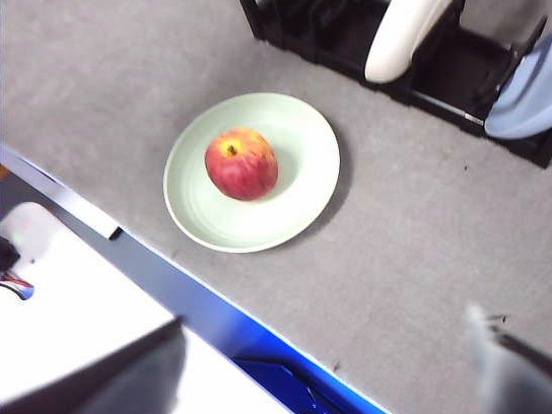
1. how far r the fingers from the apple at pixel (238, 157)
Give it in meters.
Around 0.353 m, I'd say.
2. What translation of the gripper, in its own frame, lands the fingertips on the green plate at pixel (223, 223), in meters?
Shift 0.118 m to the left, 0.093 m down and 0.361 m forward.
